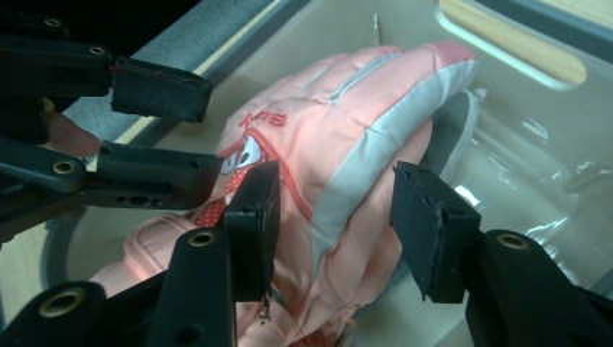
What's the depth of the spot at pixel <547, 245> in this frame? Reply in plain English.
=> Approximately 17.8cm.
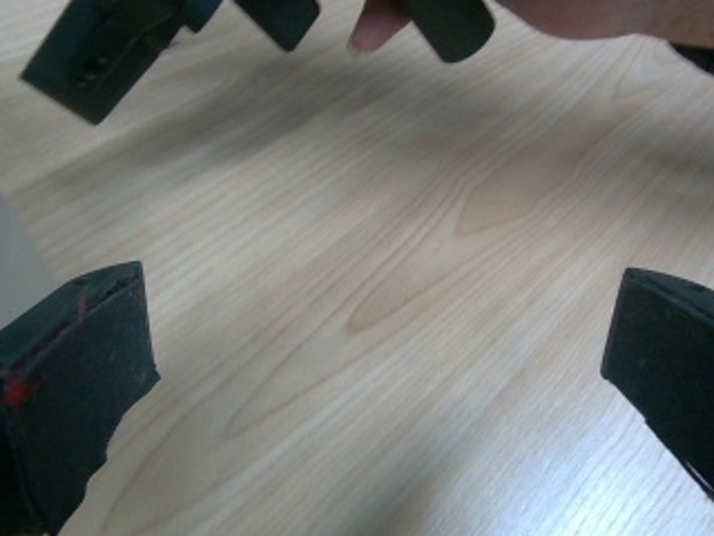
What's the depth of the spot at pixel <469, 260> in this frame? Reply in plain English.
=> Approximately 17.9cm.
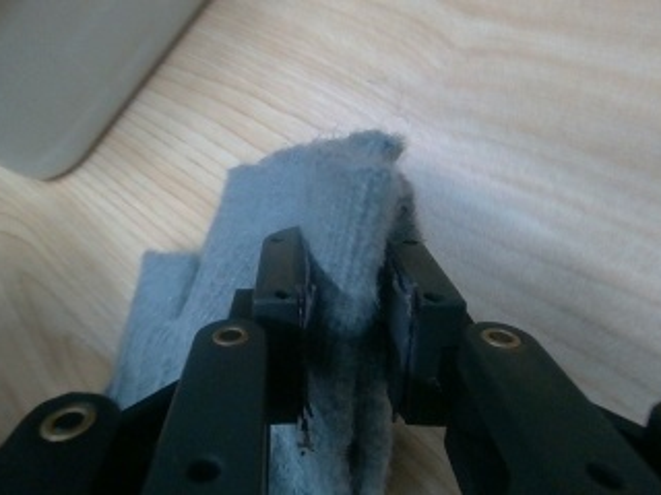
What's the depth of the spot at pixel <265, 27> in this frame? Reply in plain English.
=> Approximately 20.5cm.
